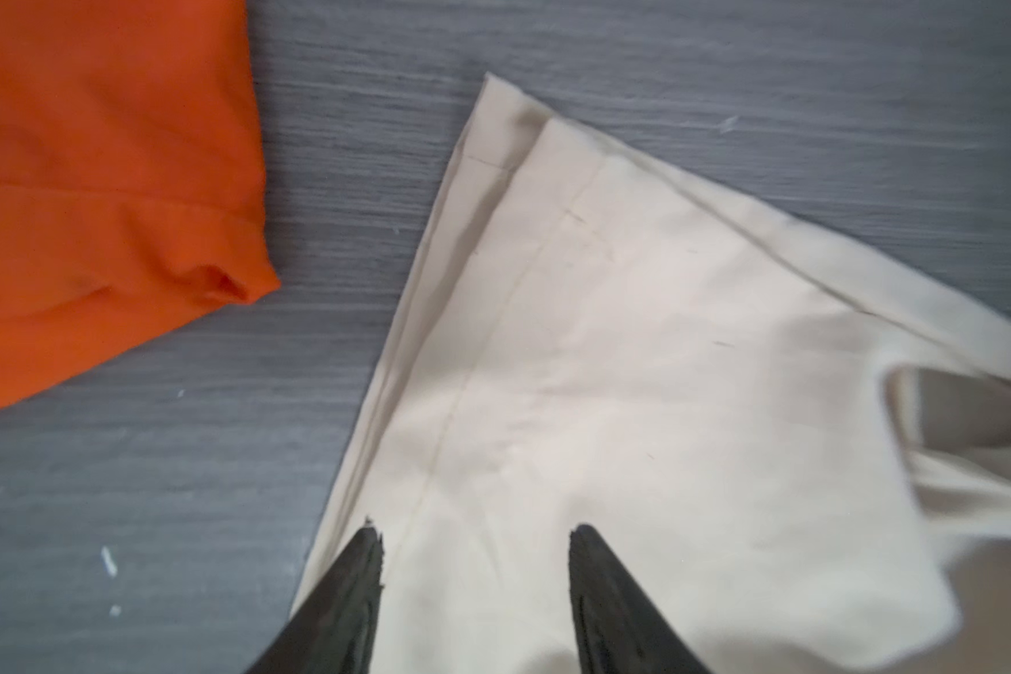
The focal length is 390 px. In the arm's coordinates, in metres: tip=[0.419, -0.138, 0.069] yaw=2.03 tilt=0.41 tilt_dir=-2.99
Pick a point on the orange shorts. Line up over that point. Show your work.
Orange shorts: pixel (56, 209)
Spot straight below the gripper: (449, 463)
Gap right in the picture ~ -0.099 m
Gap up in the picture ~ 0.079 m
Picture right, in the arm's axes = (cos(yaw), sin(yaw)) = (cos(2.03), sin(2.03)) = (-0.443, 0.896)
Picture up, in the arm's axes = (-sin(yaw), cos(yaw)) = (-0.896, -0.443)
Move = gap right * picture right + gap up * picture up = -0.099 * (-0.443, 0.896) + 0.079 * (-0.896, -0.443) = (-0.027, -0.124) m
New position = tip + move = (0.419, -0.138) + (-0.027, -0.124) = (0.392, -0.262) m
Distance to move = sqrt((-0.027)**2 + (-0.124)**2) = 0.127 m
Lined up to begin with (within 0.02 m)? 0.127 >= 0.02, so no
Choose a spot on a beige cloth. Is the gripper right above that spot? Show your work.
Beige cloth: pixel (623, 358)
Spot straight below the gripper: (449, 463)
Gap right in the picture ~ 0.066 m
Gap up in the picture ~ 0.037 m
Picture right, in the arm's axes = (cos(yaw), sin(yaw)) = (cos(2.03), sin(2.03)) = (-0.443, 0.896)
Picture up, in the arm's axes = (-sin(yaw), cos(yaw)) = (-0.896, -0.443)
Move = gap right * picture right + gap up * picture up = 0.066 * (-0.443, 0.896) + 0.037 * (-0.896, -0.443) = (-0.062, 0.043) m
New position = tip + move = (0.419, -0.138) + (-0.062, 0.043) = (0.357, -0.095) m
Distance to move = sqrt((-0.062)**2 + 0.043**2) = 0.075 m
Lined up (within 0.02 m)? 0.075 >= 0.02, so no
